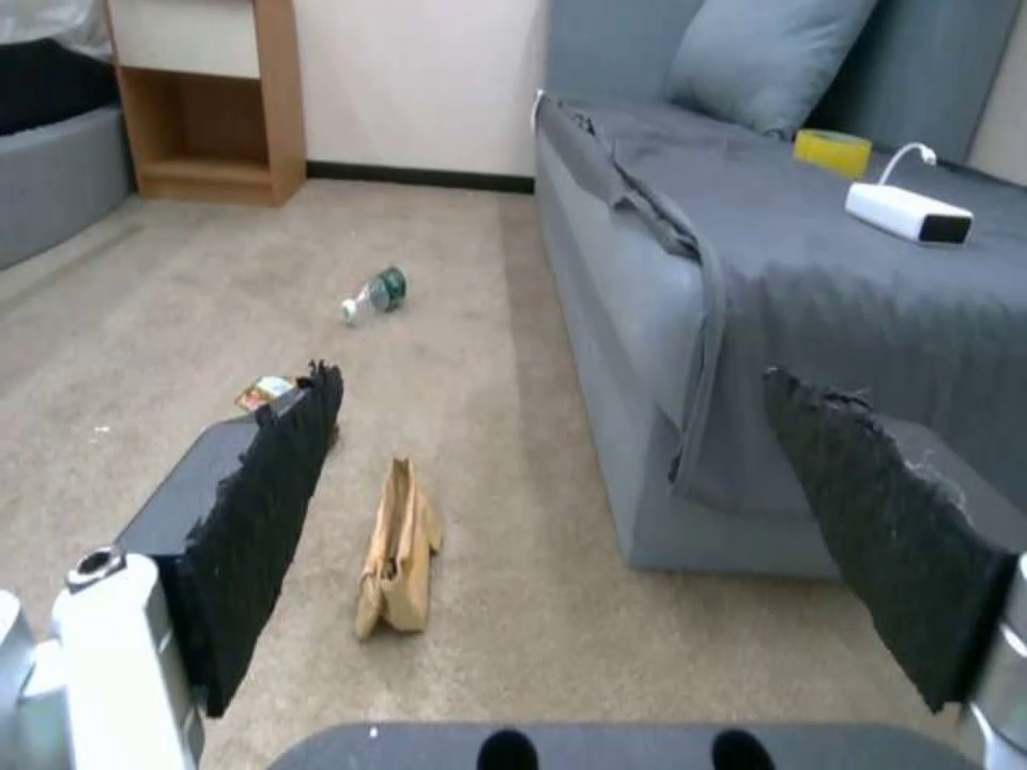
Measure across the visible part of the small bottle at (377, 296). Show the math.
Physical span ≈ 15.1 cm
Opposite edges: (341, 318), (406, 279)
Span in the image = √((406 - 341)² + (318 - 279)²) = 76 px
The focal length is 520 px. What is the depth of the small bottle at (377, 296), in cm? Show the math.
Distance = focal length × physical span / span in the image = 520 × 15.1 / 76 = 103.3 cm
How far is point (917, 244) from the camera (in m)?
0.577
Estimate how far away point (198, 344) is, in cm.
95.0
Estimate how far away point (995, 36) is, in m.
0.935
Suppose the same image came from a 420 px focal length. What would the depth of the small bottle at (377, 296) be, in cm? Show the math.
Distance = focal length × physical span / span in the image = 420 × 15.1 / 76 = 83.4 cm
